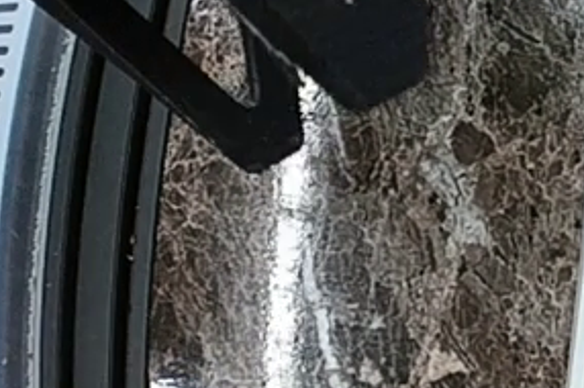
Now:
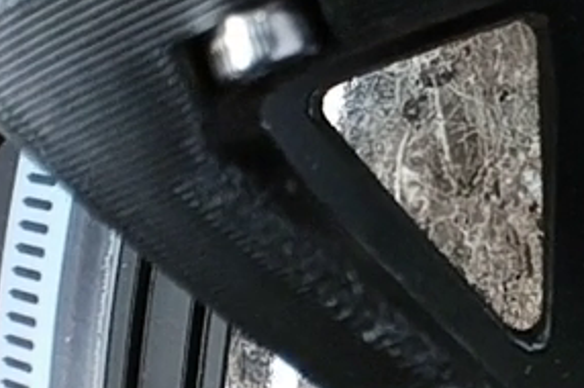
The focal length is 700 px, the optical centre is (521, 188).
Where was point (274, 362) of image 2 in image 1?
[190, 372]
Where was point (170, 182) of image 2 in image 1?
moved
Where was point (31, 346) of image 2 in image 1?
out of view
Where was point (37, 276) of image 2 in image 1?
out of view
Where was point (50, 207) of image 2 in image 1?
out of view
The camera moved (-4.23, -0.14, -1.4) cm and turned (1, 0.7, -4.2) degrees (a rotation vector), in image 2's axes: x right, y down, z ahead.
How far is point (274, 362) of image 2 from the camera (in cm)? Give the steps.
Same point in image 1: (190, 372)
Lens distortion: too large to triangulate
Depth by eye ~ 26.9 cm
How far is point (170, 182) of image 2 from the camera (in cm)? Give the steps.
Same point in image 1: it moved, so can't triangulate
Depth by eye ~ 4.0 cm
